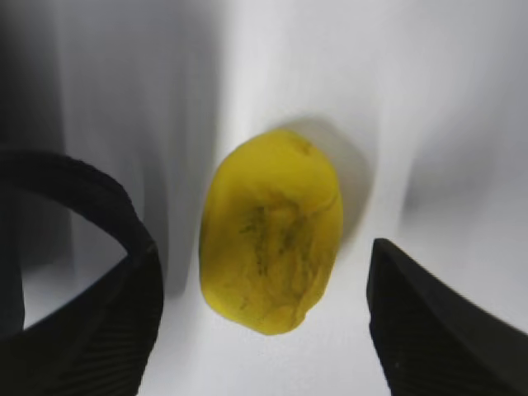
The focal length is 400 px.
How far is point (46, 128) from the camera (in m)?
0.182
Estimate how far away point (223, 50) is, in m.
0.150
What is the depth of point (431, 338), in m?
0.078
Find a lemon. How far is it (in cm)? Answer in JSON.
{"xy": [272, 228], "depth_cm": 11.7}
